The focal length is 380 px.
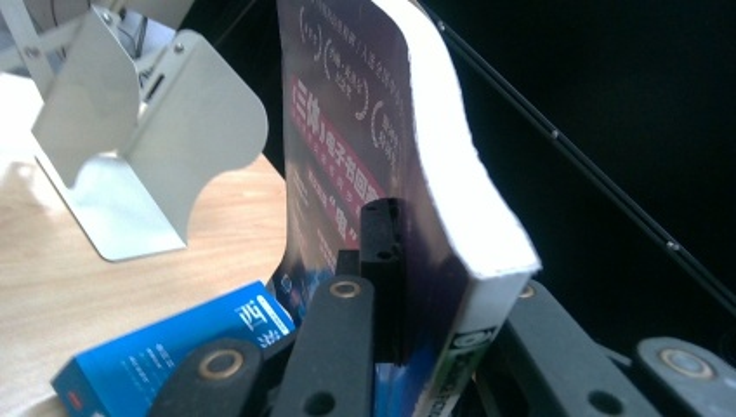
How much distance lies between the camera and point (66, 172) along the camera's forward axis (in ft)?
1.058

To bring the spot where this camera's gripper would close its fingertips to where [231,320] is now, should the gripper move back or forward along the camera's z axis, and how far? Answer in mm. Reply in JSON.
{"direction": "forward", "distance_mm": 202}

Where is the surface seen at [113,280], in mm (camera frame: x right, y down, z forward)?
(-215, 61, 316)

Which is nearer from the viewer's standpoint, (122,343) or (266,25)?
(122,343)

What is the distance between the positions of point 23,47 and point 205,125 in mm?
141

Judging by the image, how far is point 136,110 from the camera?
28.3 cm

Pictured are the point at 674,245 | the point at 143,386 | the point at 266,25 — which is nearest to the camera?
the point at 143,386

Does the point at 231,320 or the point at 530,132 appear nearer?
the point at 231,320

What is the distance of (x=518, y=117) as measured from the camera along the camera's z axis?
114.0cm

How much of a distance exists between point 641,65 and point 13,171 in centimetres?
124.9

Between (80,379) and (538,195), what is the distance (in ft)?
3.869

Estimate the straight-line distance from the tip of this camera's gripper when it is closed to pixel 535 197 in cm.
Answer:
117.0

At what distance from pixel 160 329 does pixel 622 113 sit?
1165 mm

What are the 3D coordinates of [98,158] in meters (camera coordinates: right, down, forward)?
(-0.286, -0.052, 0.395)

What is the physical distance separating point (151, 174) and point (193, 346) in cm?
22.1

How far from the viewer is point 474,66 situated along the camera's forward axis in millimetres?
1153

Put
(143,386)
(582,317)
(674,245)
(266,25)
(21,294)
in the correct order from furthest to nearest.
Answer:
(266,25) > (582,317) > (674,245) > (21,294) > (143,386)

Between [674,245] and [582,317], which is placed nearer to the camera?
[674,245]

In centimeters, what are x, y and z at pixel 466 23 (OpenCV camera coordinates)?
(30.0, -57.1, 115.6)

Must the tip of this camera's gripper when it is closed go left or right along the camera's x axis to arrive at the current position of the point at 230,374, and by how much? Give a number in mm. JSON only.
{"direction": "left", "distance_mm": 30}

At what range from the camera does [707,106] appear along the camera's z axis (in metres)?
0.919

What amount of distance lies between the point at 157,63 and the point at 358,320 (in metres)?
0.402

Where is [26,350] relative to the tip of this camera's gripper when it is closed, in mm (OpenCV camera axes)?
(-230, 84, 128)

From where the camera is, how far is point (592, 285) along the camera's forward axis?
3.723 feet

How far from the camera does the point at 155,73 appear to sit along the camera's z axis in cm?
37.5

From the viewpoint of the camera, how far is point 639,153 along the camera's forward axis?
3.300ft

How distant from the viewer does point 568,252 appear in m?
1.151
